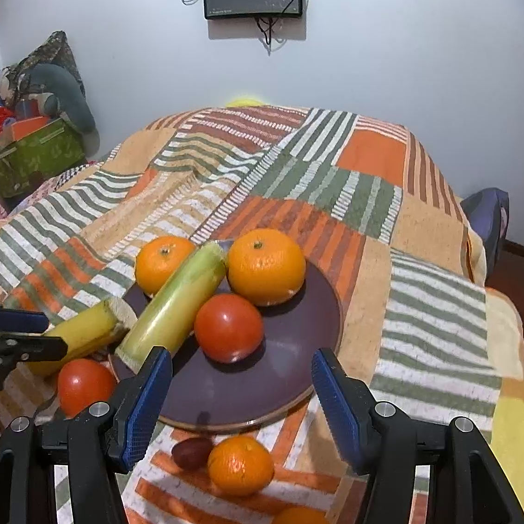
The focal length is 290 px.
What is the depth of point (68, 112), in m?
1.09
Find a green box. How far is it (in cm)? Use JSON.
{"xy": [51, 149], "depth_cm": 111.3}
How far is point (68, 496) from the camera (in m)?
0.12
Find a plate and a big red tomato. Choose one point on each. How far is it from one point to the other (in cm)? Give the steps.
Plate: at (210, 396), depth ~ 18.6 cm
Big red tomato: at (228, 327), depth ~ 18.4 cm
Difference in the image plane ~ 5.1 cm
Depth difference = 18.6 - 18.4 = 0.2 cm
Distance = sqrt(difference in the image plane**2 + depth difference**2) = sqrt(5.1**2 + 0.2**2) = 5.1 cm
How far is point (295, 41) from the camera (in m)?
0.82
